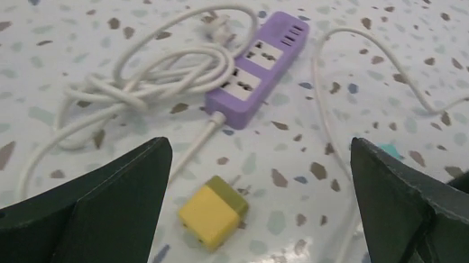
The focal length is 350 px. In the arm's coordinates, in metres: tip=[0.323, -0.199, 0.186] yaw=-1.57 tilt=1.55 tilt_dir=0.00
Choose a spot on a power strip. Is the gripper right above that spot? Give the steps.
Power strip: pixel (280, 40)
Where the gripper would land: (235, 258)
Gap right in the picture ≈ 0.031 m
Gap up in the picture ≈ 0.223 m
Picture right, in the arm's axes = (cos(yaw), sin(yaw)) = (cos(-1.57), sin(-1.57)) = (0.001, -1.000)
Picture up, in the arm's axes = (-sin(yaw), cos(yaw)) = (1.000, 0.001)
Move = gap right · picture right + gap up · picture up = 0.031 · (0.001, -1.000) + 0.223 · (1.000, 0.001) = (0.223, -0.031) m
New position = tip + move = (0.323, -0.199) + (0.223, -0.031) = (0.546, -0.230) m
Distance to move = √(0.223² + (-0.031)²) = 0.225 m
Lined up (within 0.02 m)? 0.225 ≥ 0.02, so no
